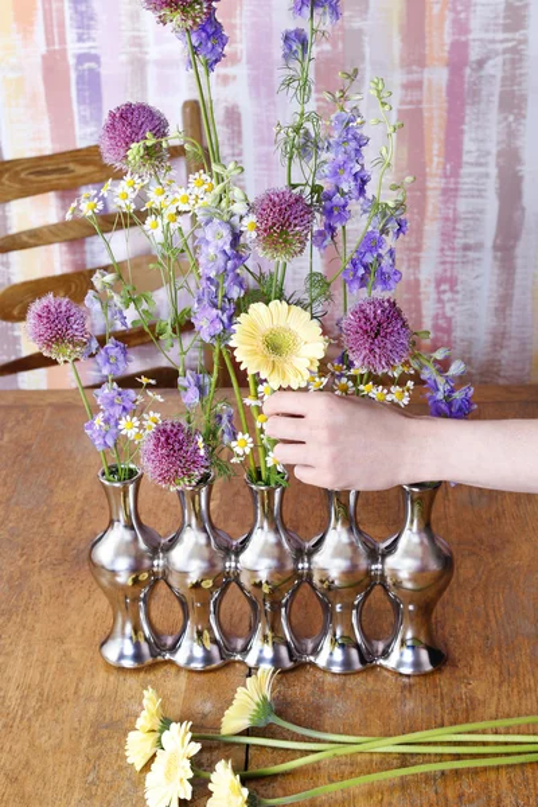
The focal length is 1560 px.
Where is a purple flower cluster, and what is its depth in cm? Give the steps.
Pixel: (342, 174)
Edges: (324, 248), (353, 110)
Apparent size = √((353 - 324)² + (248 - 110)²) = 141 px
True size ≈ 11.0 cm
Distance from the camera = focal length · true size / apparent size = 1560 · 11.0 / 141 = 121.7 cm
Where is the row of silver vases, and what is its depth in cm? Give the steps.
Pixel: (271, 583)
Edges: (96, 577), (443, 591)
Apparent size = √((443 - 96)² + (591 - 577)²) = 347 px
True size ≈ 29.2 cm
Distance from the camera = focal length · true size / apparent size = 1560 · 29.2 / 347 = 131.3 cm
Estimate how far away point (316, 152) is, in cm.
123.4
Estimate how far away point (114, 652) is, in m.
1.341
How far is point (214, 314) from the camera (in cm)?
119.3
